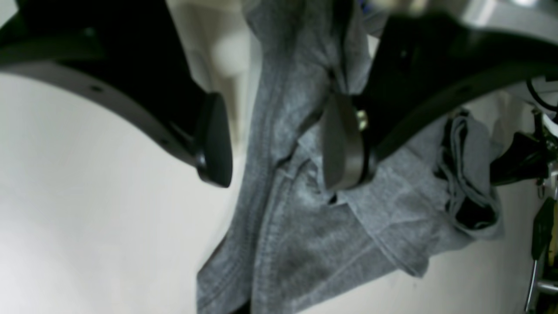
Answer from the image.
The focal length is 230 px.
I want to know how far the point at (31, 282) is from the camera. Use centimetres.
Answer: It's about 9.5 cm away.
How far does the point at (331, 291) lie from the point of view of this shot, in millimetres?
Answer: About 181 mm from the camera.
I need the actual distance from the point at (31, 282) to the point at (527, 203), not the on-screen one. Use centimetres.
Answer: About 98.5 cm, straight-line.
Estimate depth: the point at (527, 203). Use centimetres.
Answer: Looks like 65.5 cm.
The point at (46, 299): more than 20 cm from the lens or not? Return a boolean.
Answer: false
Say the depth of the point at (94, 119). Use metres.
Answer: 0.108 m from the camera.
